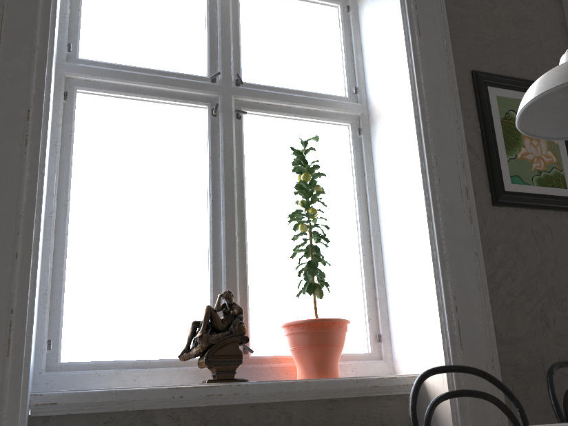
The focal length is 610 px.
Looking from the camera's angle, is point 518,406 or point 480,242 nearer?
point 518,406

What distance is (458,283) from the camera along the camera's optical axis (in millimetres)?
2234

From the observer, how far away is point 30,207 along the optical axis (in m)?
1.80

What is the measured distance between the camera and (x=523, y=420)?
1882mm

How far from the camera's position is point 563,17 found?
2954 millimetres

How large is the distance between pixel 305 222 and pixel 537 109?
107cm

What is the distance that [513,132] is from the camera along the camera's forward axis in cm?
259

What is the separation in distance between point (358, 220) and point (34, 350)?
1385 millimetres

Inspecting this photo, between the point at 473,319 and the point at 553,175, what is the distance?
0.82 m

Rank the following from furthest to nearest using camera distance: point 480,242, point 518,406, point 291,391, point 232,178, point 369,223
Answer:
point 369,223, point 232,178, point 480,242, point 291,391, point 518,406

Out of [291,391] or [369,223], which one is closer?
[291,391]

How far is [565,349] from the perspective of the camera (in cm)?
235

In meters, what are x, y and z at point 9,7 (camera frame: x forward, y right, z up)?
(1.96, -0.87, 0.65)

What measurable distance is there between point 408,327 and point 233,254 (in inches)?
29.4

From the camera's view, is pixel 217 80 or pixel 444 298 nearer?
pixel 444 298

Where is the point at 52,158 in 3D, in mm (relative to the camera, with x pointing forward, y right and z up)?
(2262, -843, 198)

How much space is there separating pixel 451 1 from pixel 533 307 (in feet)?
4.54

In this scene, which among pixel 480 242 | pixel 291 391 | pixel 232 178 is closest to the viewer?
pixel 291 391

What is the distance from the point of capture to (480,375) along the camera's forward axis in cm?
197

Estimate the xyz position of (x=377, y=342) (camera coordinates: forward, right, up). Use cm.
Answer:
(251, 39, -53)

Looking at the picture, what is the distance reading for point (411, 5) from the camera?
2.58 meters

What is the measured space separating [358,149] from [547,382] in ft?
4.15

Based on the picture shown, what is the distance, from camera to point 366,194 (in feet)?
8.90
